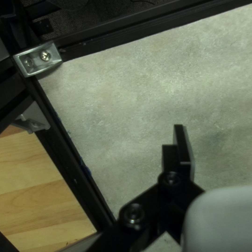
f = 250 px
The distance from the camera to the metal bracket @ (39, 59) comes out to 21 centimeters.
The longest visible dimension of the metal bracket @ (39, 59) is 3 centimeters.
